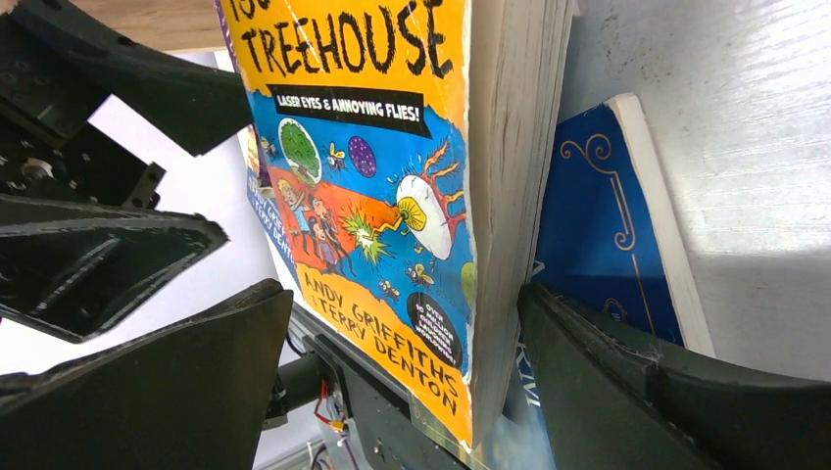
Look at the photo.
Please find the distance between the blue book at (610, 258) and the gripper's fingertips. Close to 6.7 centimetres.
